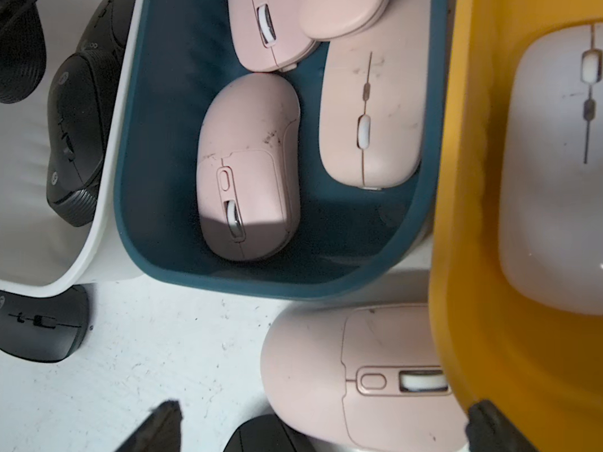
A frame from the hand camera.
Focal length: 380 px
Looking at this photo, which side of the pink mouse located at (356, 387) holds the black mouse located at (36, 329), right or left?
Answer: left
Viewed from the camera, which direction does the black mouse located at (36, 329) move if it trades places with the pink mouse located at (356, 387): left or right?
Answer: right
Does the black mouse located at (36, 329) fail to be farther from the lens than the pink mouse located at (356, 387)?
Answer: no
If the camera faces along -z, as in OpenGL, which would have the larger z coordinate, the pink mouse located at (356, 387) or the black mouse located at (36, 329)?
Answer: the pink mouse
